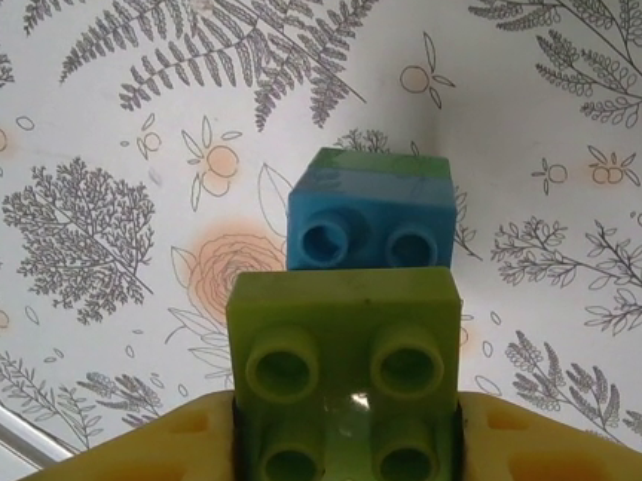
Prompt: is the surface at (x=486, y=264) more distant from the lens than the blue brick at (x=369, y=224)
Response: Yes.

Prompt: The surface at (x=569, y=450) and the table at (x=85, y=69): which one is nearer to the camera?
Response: The surface at (x=569, y=450).

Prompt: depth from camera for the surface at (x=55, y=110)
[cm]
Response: 19.3 cm.

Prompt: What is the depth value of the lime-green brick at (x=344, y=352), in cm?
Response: 8.1 cm.

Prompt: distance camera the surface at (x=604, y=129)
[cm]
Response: 16.6 cm.

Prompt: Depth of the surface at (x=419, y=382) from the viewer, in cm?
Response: 7.9 cm.

